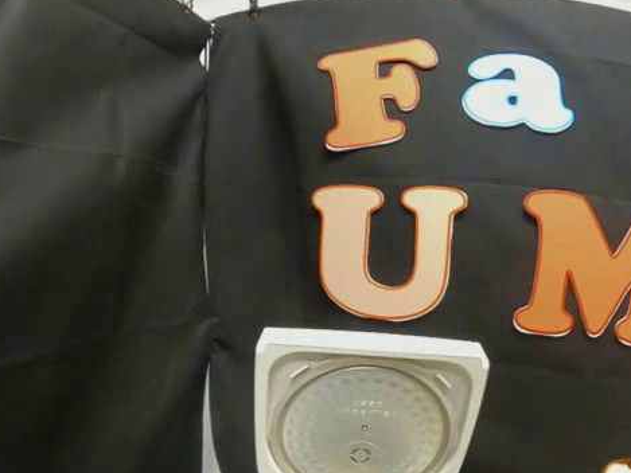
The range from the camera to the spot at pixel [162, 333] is 90.3cm.
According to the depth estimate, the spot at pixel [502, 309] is 78.4cm from the camera.
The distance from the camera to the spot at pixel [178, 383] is 93.0cm.
